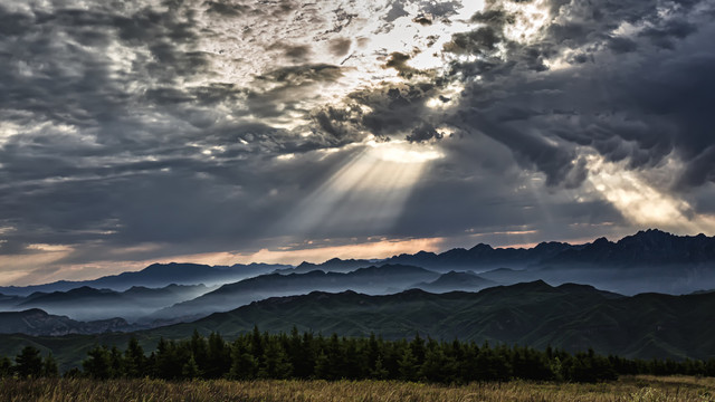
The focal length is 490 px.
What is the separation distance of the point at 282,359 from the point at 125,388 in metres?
34.7

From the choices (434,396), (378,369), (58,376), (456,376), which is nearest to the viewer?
(434,396)

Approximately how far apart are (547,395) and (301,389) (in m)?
7.73

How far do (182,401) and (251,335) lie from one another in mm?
42740

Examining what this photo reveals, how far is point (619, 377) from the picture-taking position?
48.2 meters

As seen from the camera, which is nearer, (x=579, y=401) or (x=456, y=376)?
(x=579, y=401)

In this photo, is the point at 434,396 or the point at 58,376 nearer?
the point at 434,396

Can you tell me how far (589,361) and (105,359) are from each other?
44.1m

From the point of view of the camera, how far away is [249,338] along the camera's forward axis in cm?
4888

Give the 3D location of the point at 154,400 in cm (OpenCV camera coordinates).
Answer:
(-399, 393, 966)

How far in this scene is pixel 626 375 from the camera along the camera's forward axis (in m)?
55.8

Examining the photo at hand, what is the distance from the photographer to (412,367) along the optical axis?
42.4 meters

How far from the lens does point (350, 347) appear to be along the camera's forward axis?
156 ft

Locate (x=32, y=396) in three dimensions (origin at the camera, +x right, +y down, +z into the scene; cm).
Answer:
(-632, 382, 955)

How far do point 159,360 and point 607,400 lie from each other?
125ft

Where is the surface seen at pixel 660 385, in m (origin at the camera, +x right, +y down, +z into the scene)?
(23.68, 14.43, 38.31)

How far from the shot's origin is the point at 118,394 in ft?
33.5

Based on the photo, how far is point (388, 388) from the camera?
17.0 meters

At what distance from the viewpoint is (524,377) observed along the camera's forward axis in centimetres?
4350

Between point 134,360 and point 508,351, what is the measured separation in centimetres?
3701

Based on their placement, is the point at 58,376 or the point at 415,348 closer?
the point at 58,376

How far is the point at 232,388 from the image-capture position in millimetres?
15016

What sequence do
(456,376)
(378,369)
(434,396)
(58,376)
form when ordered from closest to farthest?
(434,396), (58,376), (456,376), (378,369)
